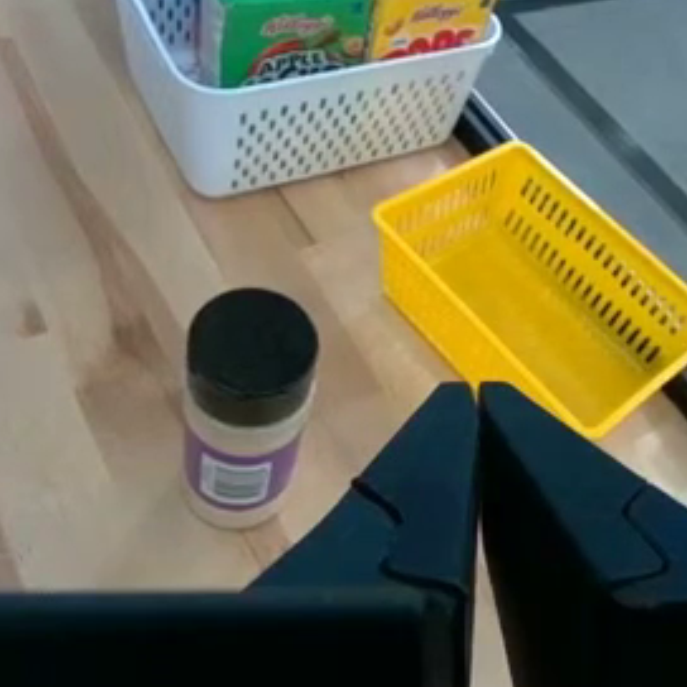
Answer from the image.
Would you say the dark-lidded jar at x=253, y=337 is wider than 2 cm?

Yes.

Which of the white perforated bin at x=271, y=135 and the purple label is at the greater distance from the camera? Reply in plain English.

The white perforated bin, it's more distant.

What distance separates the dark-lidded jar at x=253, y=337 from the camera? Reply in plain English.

That's 28.1 cm.

